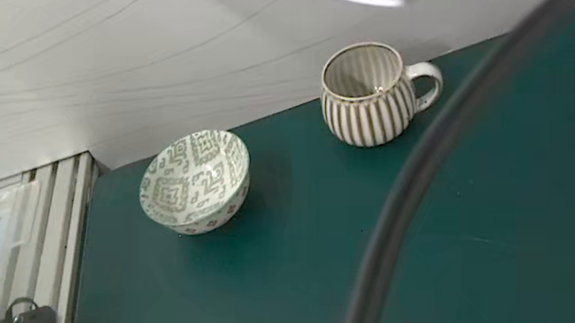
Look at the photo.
Planning a pinch grasp on the patterned cup located at (370, 104): how wide is it, in m?
0.112

What's the distance to the patterned cup located at (370, 104) from the camera position, in m?
0.621

